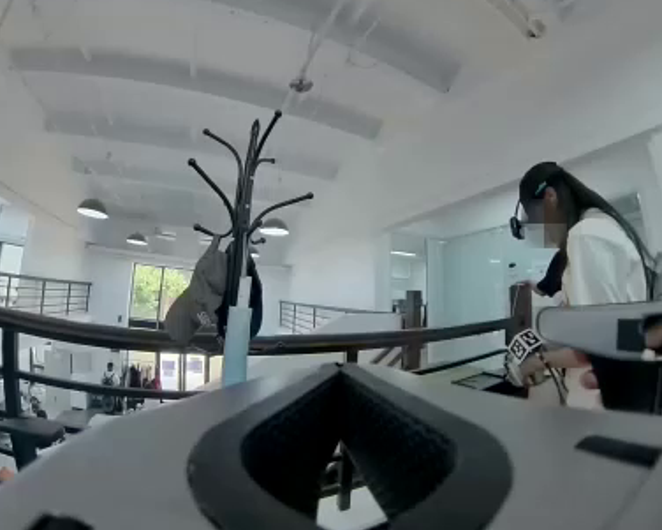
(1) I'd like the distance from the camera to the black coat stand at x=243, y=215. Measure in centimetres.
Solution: Roughly 74.2 cm from the viewpoint.
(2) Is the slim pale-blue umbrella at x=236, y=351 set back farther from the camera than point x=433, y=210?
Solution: no
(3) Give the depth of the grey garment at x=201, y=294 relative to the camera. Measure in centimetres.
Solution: Around 65.5 cm.
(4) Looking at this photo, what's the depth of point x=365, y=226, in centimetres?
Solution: The depth is 395.2 cm.
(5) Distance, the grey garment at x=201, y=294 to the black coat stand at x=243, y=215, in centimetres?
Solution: Roughly 25.1 cm in a straight line.
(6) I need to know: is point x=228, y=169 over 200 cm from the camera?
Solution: yes
